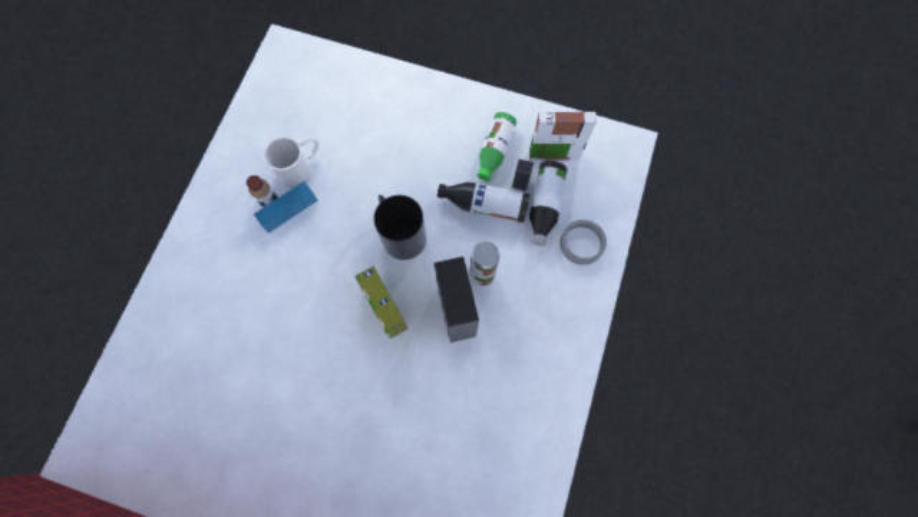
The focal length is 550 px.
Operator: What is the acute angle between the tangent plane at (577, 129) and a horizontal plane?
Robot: 89 degrees
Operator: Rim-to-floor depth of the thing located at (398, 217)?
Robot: 5 inches
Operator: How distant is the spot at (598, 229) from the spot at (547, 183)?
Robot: 6 inches
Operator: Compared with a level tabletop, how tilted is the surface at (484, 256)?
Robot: 1 degree
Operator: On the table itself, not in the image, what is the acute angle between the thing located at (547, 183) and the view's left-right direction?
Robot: 77 degrees
